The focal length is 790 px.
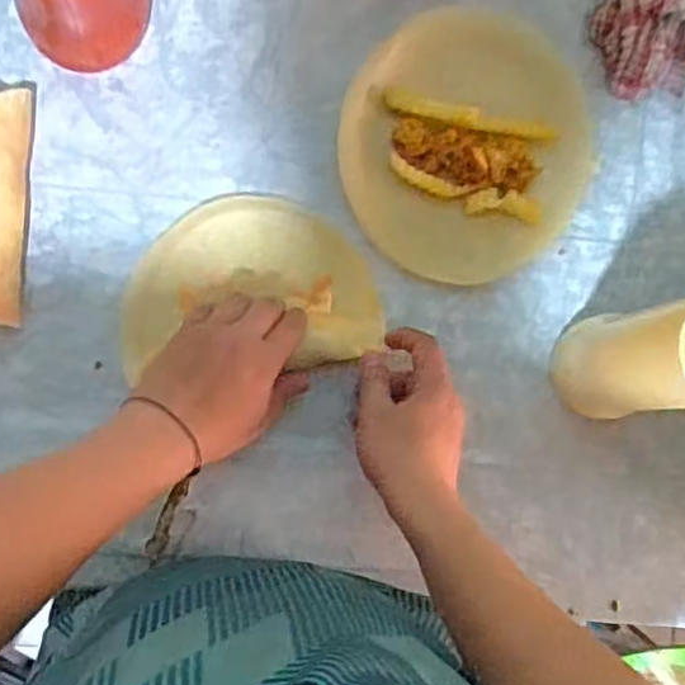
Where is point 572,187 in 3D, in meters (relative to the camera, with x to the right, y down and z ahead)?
(0.165, -0.104, 0.625)

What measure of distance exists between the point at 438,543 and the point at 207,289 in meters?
0.251

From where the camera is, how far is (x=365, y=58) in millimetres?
625

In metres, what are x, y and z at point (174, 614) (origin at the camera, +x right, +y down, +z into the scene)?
(-0.085, 0.136, 0.370)

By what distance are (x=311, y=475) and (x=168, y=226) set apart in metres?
0.207

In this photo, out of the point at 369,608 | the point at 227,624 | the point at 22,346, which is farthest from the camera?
the point at 22,346

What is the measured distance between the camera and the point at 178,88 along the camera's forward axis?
606 mm

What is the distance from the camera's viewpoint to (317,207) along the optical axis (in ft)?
1.997

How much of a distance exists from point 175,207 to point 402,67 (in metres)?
0.190

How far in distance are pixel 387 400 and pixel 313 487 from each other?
0.097 m

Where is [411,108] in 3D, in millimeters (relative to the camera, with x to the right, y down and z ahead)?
(46, -157, 617)

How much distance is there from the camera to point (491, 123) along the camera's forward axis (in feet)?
2.009

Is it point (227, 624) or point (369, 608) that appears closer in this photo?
point (227, 624)

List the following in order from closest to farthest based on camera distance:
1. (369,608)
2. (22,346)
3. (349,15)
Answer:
(369,608), (22,346), (349,15)

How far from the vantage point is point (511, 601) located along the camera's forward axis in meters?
0.454

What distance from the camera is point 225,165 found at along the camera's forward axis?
60.5 cm

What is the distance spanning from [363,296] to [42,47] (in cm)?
27.5

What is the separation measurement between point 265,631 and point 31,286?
33.8cm

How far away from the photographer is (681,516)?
63.0 centimetres

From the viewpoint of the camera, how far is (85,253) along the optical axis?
0.581 meters

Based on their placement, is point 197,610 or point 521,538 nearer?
point 197,610

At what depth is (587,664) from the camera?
41.6 centimetres
